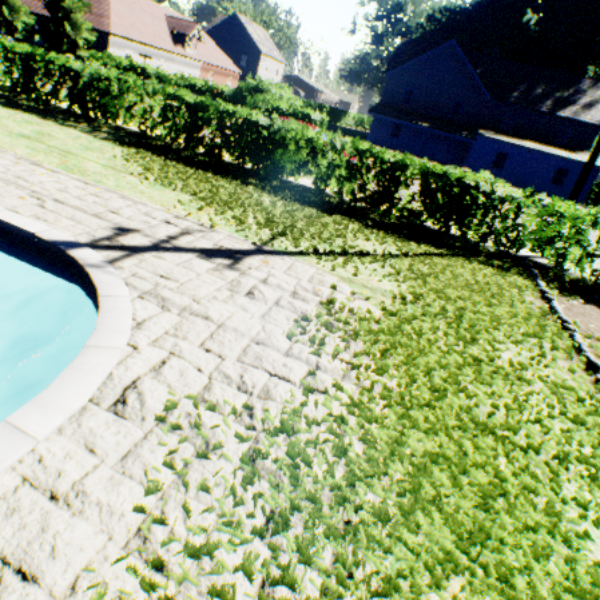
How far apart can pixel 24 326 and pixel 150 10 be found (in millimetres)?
47285

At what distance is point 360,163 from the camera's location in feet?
36.8

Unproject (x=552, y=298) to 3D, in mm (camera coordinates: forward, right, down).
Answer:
(8808, 5051, -73)

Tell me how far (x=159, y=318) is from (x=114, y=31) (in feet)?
127

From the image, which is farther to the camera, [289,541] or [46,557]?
[289,541]

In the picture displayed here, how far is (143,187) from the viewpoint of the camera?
8591mm

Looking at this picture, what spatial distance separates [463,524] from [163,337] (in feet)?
9.74

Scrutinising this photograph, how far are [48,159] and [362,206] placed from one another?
26.3 ft

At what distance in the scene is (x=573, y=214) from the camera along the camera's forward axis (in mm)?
10195

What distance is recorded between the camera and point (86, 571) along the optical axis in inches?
93.4

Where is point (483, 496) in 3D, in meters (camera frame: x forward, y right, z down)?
(3.55, 1.40, 1.49)

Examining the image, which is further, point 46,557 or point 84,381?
point 84,381

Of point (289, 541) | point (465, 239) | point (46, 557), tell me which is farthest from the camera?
point (465, 239)

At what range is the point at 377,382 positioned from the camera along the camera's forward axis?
4.61m

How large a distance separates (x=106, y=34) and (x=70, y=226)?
118ft

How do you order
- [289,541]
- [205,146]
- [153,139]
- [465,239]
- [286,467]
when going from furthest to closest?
[153,139] → [205,146] → [465,239] → [286,467] → [289,541]

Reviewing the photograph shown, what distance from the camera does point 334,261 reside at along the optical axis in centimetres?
767

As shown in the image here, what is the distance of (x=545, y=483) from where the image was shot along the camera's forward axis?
401 cm

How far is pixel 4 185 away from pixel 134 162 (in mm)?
3926

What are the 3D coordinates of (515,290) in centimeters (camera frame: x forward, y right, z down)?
(875, 429, -23)

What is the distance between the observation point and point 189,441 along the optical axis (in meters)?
3.28

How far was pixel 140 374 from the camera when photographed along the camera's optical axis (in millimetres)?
3750

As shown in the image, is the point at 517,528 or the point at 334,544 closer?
the point at 334,544
